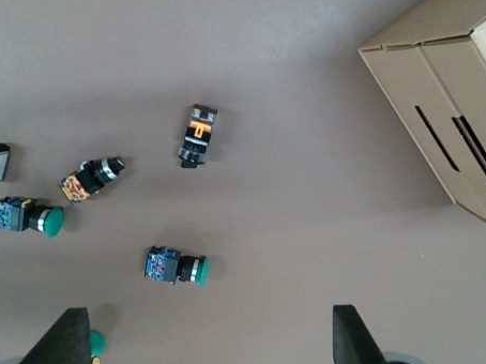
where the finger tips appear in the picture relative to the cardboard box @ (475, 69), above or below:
Below.
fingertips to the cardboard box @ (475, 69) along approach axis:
12.3 centimetres.
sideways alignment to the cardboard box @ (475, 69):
Right by 17.1 centimetres.
